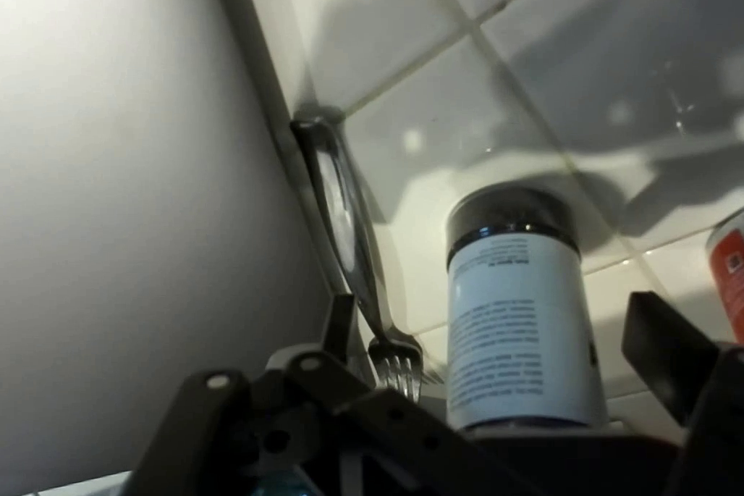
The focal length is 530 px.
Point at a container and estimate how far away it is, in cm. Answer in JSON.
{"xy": [522, 358], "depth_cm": 14.3}
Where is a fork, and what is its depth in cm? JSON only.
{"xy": [396, 355], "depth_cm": 26.2}
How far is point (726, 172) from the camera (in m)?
0.171
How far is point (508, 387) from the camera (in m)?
0.139
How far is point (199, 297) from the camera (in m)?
0.197
